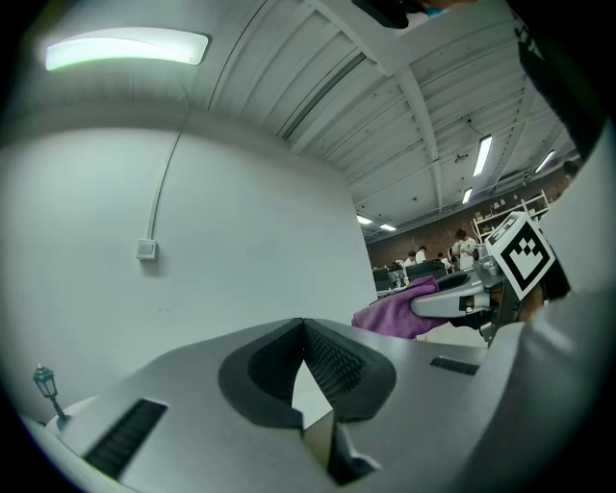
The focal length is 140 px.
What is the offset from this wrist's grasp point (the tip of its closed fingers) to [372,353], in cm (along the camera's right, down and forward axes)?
(2.6, 0.0, -5.1)

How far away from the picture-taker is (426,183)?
2477mm

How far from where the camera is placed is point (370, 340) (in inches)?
2.83

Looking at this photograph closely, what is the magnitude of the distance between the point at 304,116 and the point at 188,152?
3.545 feet

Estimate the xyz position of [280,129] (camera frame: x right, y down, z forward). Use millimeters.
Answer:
(-239, -1183, 1218)

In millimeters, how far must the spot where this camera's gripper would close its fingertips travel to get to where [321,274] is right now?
1008

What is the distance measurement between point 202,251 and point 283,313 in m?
0.558

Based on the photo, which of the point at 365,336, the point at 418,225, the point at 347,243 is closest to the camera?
the point at 365,336

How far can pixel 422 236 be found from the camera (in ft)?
15.144

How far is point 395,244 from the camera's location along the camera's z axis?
17.298 feet

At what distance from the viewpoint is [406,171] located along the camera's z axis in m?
2.106

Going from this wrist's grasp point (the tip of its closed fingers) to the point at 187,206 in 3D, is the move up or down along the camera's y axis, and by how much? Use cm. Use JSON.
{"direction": "up", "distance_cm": 26.3}

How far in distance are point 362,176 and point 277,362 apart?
2650 mm

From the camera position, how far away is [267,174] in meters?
1.031

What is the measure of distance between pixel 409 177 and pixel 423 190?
987mm

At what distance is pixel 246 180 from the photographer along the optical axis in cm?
90.3

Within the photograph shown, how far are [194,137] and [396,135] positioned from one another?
6.957ft

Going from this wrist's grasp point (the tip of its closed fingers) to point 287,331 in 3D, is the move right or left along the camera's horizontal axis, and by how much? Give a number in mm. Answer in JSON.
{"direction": "left", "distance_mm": 19}

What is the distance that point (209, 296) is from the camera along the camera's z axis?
595mm

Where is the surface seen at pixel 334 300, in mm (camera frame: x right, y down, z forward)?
(240, 432, 1106)

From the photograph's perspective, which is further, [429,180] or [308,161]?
[429,180]

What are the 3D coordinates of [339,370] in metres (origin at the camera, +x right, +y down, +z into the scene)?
(0.020, 0.070, 0.066)

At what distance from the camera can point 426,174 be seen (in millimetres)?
2184

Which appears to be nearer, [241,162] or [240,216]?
[240,216]

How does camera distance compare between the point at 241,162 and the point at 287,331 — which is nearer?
the point at 287,331

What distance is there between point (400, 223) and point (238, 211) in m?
5.823

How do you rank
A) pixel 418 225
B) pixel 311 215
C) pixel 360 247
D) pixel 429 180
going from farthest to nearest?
pixel 418 225 > pixel 429 180 > pixel 360 247 > pixel 311 215
